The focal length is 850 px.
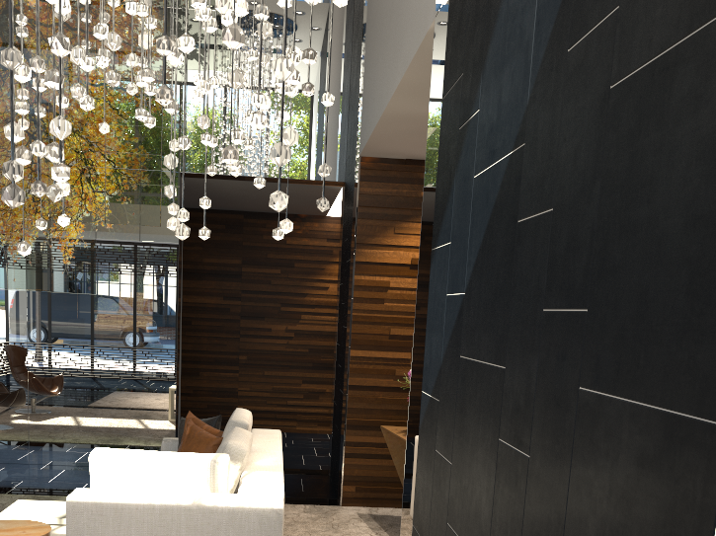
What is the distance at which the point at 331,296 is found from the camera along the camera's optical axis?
36.8ft

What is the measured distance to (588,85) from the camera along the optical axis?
184cm

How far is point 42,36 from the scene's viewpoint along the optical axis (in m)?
7.25

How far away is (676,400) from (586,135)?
701mm

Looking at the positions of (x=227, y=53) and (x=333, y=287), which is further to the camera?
(x=333, y=287)

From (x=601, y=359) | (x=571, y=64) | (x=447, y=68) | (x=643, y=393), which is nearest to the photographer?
(x=643, y=393)

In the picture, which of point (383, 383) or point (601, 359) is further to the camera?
point (383, 383)

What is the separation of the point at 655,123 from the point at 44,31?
667 cm

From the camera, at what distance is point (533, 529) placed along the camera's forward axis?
73.4 inches

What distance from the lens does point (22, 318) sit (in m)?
8.01

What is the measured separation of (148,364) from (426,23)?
5.04 meters

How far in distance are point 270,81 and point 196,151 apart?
92cm

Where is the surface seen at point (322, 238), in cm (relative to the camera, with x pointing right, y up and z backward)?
(-46, 36, -1125)

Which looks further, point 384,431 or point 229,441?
point 384,431

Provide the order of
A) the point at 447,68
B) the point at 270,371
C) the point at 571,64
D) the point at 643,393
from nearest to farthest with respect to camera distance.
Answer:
the point at 643,393
the point at 571,64
the point at 447,68
the point at 270,371

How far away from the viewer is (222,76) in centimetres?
829

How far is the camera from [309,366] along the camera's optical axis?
36.6ft

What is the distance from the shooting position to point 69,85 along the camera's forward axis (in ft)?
23.8

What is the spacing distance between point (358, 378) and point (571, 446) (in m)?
5.26

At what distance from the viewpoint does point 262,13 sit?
6.51 ft

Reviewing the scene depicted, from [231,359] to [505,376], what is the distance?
9102 millimetres

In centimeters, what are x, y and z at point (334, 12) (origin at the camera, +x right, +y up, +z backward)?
(-23, 224, -842)

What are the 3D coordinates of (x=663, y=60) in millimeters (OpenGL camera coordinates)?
(486, 319, -1496)
